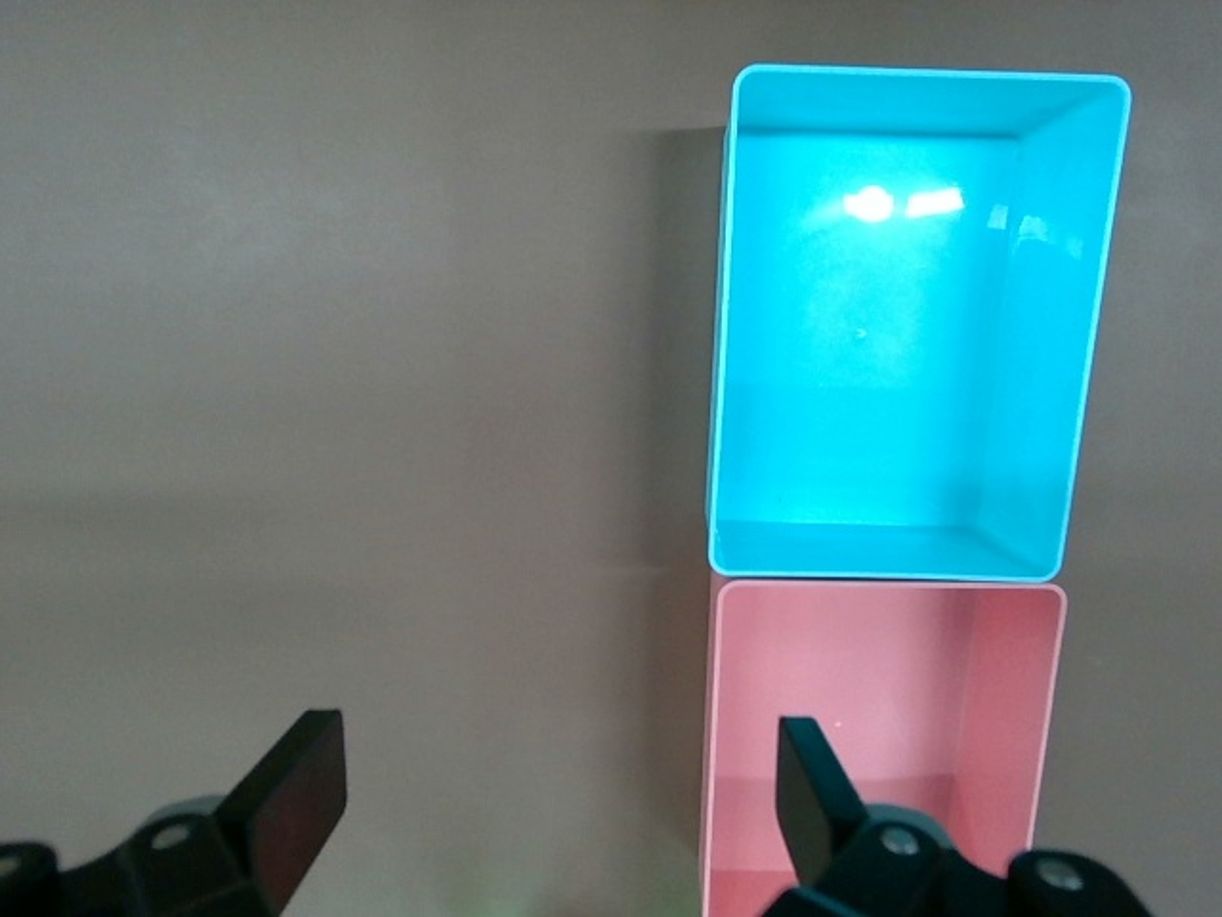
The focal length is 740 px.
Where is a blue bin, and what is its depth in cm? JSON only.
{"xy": [919, 214], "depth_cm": 55.0}
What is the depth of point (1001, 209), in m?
0.55
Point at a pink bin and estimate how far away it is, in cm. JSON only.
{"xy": [927, 679], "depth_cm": 61.6}
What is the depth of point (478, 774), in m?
0.63
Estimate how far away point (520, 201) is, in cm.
54.8
